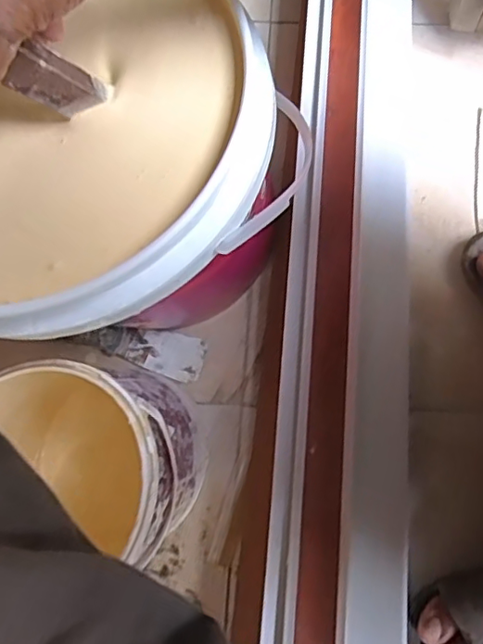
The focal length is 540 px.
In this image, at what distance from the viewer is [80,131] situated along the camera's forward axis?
14.05 inches

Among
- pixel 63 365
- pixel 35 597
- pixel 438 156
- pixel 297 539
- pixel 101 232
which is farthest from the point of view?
pixel 438 156

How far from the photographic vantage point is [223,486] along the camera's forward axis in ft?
2.098

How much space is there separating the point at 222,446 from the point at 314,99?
38.8 centimetres

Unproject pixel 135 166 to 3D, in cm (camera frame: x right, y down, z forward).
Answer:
(-6.6, -10.1, 34.7)

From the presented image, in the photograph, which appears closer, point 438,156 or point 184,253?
point 184,253

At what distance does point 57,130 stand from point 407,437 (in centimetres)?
45.4

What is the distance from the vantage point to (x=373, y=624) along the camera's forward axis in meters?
0.558

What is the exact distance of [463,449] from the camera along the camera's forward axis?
23.51 inches

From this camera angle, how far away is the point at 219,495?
63.9cm

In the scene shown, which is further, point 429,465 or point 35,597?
point 429,465

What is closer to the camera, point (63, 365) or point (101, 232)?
point (101, 232)

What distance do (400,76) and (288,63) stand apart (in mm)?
169

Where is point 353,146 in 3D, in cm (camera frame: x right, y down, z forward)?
(12.5, -19.6, 57.0)

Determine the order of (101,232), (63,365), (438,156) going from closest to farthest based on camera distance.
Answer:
(101,232) → (63,365) → (438,156)

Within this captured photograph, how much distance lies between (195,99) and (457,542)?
0.502 metres

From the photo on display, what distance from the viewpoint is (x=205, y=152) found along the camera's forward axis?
1.122ft

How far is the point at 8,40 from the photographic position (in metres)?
0.250

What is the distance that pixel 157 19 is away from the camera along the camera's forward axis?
363 mm

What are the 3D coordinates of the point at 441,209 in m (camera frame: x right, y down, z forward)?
(0.241, -0.134, 0.614)

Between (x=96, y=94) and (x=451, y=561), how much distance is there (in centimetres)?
53.8

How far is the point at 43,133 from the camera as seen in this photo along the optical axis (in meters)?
0.365

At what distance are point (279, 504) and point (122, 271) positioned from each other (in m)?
0.310
